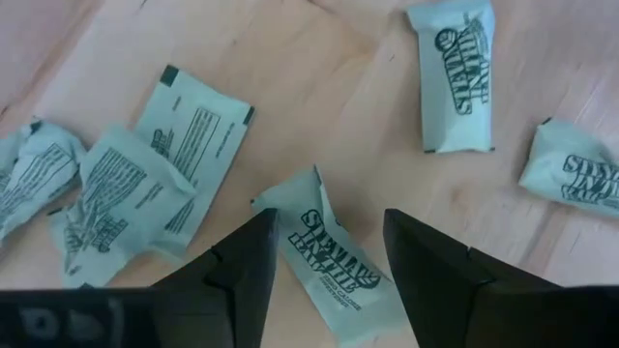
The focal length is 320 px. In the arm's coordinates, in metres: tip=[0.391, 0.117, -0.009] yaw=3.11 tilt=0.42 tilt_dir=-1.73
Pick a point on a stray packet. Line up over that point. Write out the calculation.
Stray packet: at (452, 24)
Going straight down, the gripper lands at: (338, 225)
Gap right in the image: about 0.042 m
Gap up in the image: about 0.071 m
Image right, in the arm's axes = (cos(yaw), sin(yaw)) = (cos(3.11), sin(3.11)) = (-1.000, 0.032)
Image up, in the arm's axes = (-sin(yaw), cos(yaw)) = (-0.032, -1.000)
Move = gap right * image right + gap up * image up = 0.042 * (-1.000, 0.032) + 0.071 * (-0.032, -1.000) = (-0.044, -0.070) m
Target = tip + move = (0.391, 0.117) + (-0.044, -0.070) = (0.347, 0.047) m
Length of the move = sqrt((-0.044)^2 + (-0.070)^2) = 0.083 m
Lined up before the move (within 0.02 m)? 0.083 >= 0.02, so no
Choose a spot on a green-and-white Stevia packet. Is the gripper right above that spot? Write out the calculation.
Green-and-white Stevia packet: at (42, 150)
Going straight down, the gripper lands at: (338, 225)
Gap right in the image: about -0.095 m
Gap up in the image: about 0.024 m
Image right, in the arm's axes = (cos(yaw), sin(yaw)) = (cos(3.11), sin(3.11)) = (-1.000, 0.032)
Image up, in the arm's axes = (-sin(yaw), cos(yaw)) = (-0.032, -1.000)
Move = gap right * image right + gap up * image up = -0.095 * (-1.000, 0.032) + 0.024 * (-0.032, -1.000) = (0.094, -0.027) m
Target = tip + move = (0.391, 0.117) + (0.094, -0.027) = (0.485, 0.090) m
Length of the move = sqrt(0.094^2 + (-0.027)^2) = 0.098 m
Lined up (within 0.02 m)? 0.098 >= 0.02, so no
